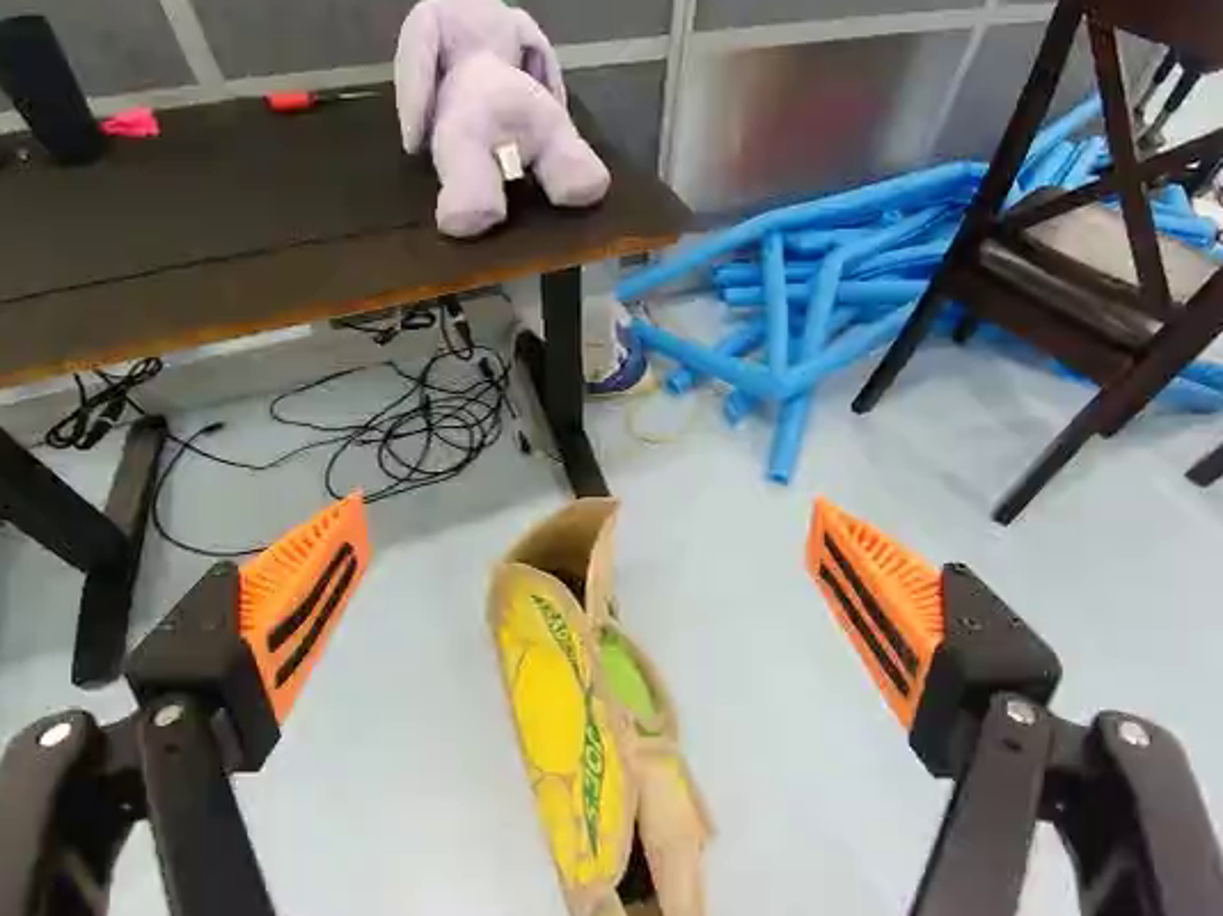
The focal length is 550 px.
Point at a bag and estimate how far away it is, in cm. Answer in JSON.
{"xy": [559, 708], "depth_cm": 72.3}
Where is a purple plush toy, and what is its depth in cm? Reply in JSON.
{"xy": [495, 117], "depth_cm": 56.7}
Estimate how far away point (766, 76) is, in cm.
127.8
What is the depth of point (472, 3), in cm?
61.5
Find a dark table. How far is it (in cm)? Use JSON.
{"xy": [179, 271], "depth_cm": 57.1}
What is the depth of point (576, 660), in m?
0.688
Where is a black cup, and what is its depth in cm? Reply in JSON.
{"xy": [44, 83], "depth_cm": 66.1}
